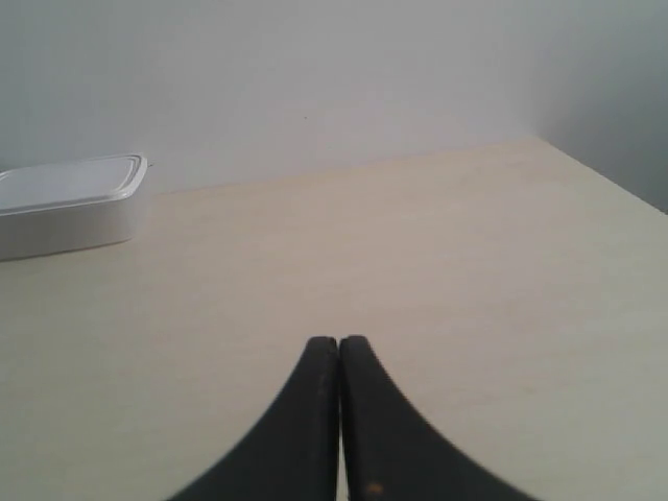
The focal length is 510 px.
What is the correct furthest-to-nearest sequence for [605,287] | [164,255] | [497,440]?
[164,255], [605,287], [497,440]

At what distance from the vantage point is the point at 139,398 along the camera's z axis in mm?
386

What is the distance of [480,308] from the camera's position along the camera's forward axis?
1.443 feet

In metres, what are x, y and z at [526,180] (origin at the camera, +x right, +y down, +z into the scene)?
(0.244, -0.063, 0.651)

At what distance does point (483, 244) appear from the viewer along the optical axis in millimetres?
527

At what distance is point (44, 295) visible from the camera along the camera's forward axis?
20.27 inches

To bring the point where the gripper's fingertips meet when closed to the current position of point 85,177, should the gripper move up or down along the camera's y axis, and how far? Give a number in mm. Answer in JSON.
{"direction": "up", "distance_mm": 95}

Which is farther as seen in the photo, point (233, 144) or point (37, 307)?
point (233, 144)

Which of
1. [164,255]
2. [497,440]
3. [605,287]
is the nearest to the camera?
[497,440]

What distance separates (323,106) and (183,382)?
0.42 metres

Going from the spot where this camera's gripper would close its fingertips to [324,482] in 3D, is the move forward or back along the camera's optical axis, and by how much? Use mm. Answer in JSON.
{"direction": "back", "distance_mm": 55}

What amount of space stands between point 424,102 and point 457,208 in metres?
0.18

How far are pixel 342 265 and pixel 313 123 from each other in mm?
260

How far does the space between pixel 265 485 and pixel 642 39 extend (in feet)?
2.73

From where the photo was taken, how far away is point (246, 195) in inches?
26.94

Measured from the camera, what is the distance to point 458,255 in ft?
1.69

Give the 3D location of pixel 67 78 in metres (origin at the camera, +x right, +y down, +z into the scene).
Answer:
(-0.319, -0.182, 0.624)

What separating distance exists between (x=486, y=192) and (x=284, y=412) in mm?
584

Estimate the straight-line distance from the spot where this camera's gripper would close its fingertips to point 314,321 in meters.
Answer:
0.33

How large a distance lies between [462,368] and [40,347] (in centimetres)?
35.4

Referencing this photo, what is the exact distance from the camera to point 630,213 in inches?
21.89

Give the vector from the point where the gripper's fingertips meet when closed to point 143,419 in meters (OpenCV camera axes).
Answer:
(-0.136, 0.101, 0.248)

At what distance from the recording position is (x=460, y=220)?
57.3 centimetres

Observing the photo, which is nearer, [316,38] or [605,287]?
[605,287]

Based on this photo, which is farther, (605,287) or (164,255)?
(164,255)

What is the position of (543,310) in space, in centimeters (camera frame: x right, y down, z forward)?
(17.6, 6.7, 43.2)

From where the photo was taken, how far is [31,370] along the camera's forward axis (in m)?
0.42
